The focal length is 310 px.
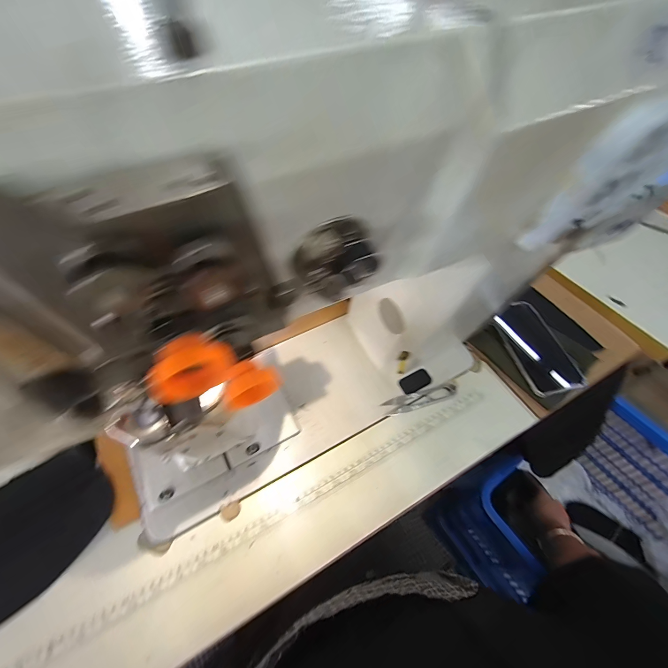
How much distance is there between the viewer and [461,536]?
73.2cm

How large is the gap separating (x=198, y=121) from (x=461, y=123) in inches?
3.68

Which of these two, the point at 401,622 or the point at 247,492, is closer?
the point at 401,622

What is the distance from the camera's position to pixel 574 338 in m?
0.52

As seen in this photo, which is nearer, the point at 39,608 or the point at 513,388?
the point at 39,608

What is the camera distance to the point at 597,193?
191 millimetres

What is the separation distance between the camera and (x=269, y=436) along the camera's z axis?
0.43 meters

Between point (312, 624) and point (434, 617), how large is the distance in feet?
0.31

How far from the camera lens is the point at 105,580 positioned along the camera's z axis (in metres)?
0.35

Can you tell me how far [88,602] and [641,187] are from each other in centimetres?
63.8

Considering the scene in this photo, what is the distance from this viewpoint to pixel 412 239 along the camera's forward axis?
0.545 feet

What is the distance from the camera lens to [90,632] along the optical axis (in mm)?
325

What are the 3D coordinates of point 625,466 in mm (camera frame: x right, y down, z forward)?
(669, 304, 718)

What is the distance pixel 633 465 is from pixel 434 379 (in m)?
0.59

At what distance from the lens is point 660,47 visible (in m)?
0.14

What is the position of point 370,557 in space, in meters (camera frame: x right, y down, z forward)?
(0.060, 0.366, 0.511)

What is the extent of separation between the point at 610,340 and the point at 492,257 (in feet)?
1.46

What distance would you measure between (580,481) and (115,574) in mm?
1006

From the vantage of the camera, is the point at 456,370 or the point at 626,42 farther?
the point at 456,370

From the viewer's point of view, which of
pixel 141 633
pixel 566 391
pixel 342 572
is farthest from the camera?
pixel 342 572

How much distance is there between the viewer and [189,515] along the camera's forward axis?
15.28 inches

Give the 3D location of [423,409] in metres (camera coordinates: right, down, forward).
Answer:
(0.133, 0.112, 0.465)

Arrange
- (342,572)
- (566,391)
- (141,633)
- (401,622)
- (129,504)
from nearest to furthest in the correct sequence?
1. (401,622)
2. (141,633)
3. (129,504)
4. (566,391)
5. (342,572)
